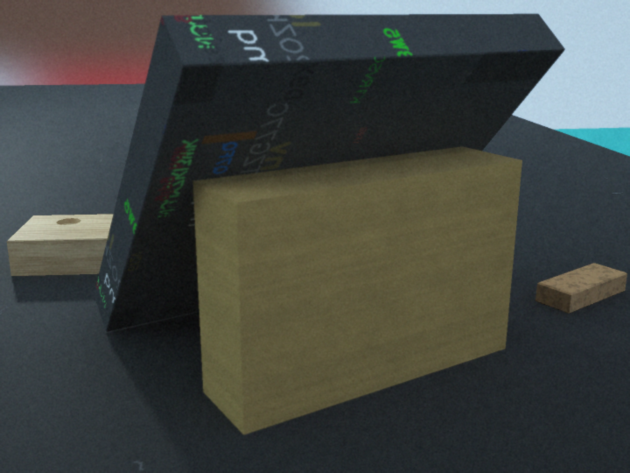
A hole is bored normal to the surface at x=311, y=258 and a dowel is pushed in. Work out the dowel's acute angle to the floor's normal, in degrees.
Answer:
90
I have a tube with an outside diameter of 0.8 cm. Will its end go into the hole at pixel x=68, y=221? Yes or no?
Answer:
Yes
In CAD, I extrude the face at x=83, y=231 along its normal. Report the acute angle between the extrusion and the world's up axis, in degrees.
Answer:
0
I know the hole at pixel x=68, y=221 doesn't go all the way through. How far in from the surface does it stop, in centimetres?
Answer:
0.3
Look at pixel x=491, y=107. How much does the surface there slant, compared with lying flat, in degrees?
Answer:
49
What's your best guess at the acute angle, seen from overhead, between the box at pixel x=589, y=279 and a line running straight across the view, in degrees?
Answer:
37
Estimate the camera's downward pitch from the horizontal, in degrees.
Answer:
18
